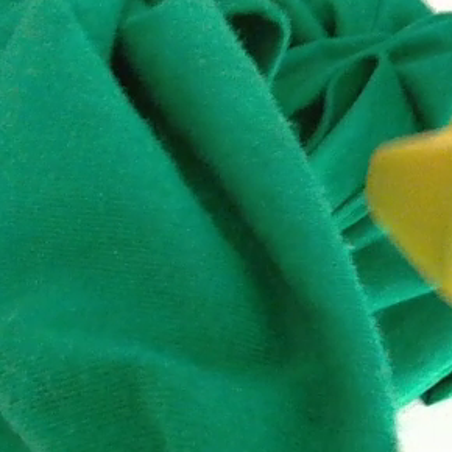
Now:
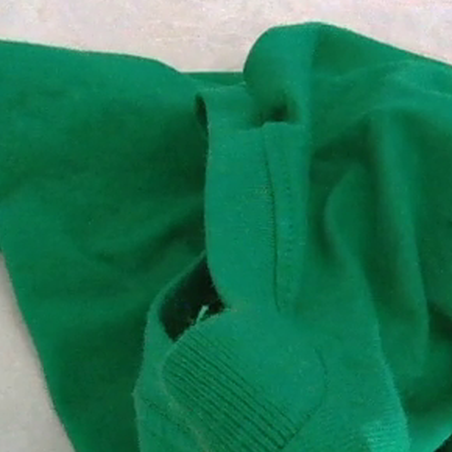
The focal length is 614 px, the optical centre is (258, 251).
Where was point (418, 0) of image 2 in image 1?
out of view
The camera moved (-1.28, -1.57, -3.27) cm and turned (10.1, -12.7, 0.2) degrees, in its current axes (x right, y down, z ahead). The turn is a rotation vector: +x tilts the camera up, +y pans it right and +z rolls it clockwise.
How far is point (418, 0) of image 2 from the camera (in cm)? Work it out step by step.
Match in image 1: out of view, so can't triangulate
Depth ~ 38.3 cm
